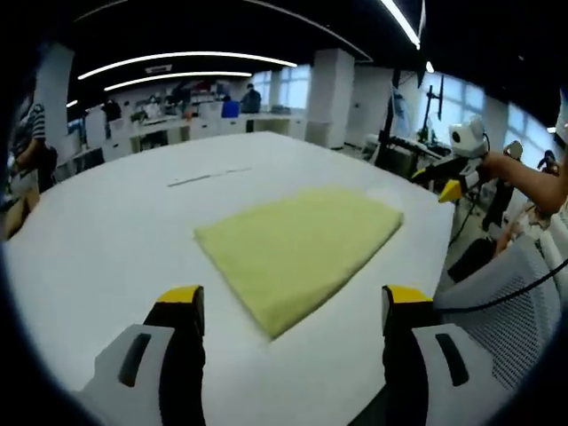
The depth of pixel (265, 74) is 486.3 cm.
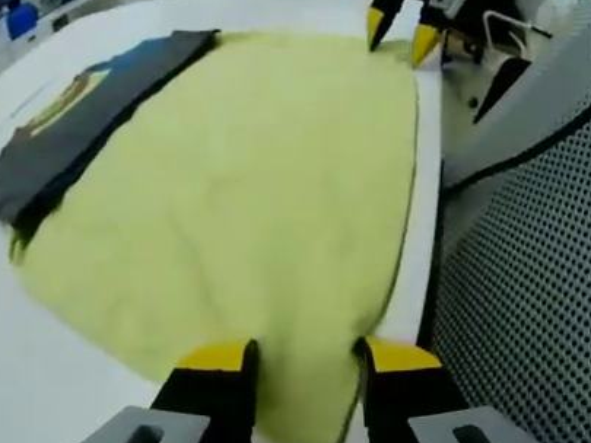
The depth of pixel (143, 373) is 11.7 cm.
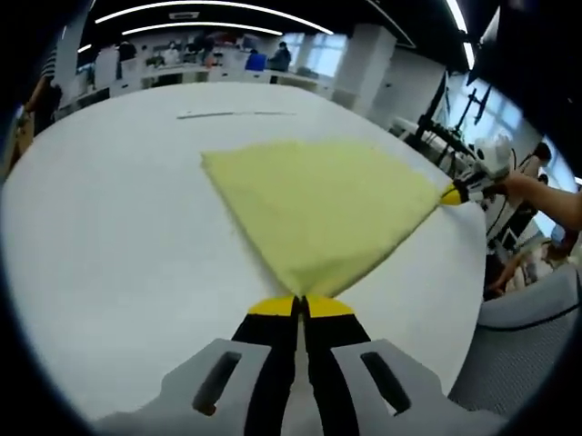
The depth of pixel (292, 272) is 13.9 cm.
